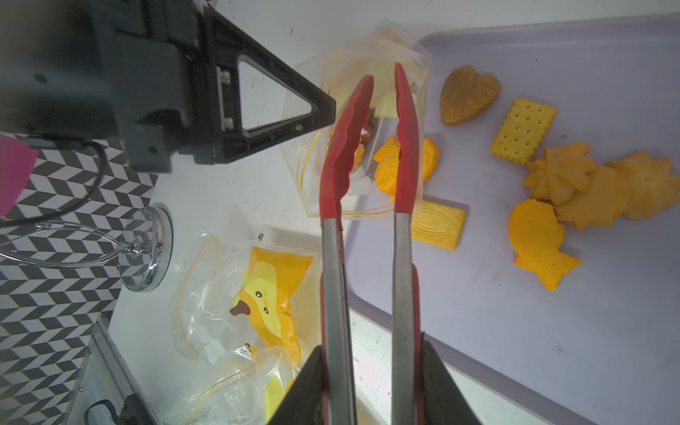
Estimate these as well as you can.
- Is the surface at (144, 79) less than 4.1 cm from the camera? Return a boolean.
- False
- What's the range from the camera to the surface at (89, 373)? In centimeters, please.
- Approximately 49.8 cm.
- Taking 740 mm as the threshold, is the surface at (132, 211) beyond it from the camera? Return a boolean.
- False
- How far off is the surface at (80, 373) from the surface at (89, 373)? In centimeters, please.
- Approximately 5.2 cm.
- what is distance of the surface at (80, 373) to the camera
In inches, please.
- Approximately 20.5 in.
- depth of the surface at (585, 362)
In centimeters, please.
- Approximately 16.5 cm.
